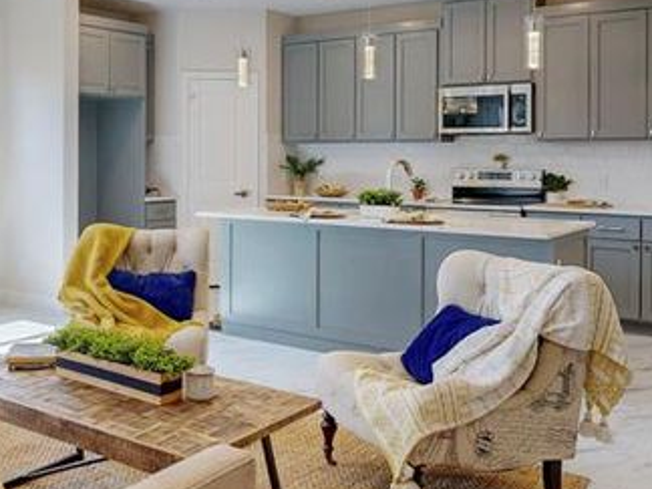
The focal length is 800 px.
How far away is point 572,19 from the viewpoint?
6.74 meters

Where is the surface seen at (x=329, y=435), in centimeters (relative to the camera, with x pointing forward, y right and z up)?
(353, -3, -78)

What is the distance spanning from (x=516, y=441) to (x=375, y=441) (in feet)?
1.53

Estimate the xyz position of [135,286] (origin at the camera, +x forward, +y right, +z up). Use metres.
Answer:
(3.98, -0.97, -0.21)

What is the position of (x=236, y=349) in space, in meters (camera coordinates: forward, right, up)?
(5.40, -0.63, -0.68)

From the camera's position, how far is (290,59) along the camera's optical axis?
25.3 ft

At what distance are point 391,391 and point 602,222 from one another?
3936mm

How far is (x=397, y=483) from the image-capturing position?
297cm

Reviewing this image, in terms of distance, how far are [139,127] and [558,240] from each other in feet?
12.8

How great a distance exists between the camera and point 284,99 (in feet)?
25.6

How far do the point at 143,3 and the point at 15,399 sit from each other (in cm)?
522

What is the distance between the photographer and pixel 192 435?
2.42m

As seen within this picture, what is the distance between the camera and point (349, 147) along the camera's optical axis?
7.87 metres

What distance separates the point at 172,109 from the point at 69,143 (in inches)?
61.2

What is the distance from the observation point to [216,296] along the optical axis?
671 centimetres

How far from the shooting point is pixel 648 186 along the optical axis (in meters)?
7.01

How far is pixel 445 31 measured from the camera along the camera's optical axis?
7.11 meters

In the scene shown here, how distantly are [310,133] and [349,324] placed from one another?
112 inches
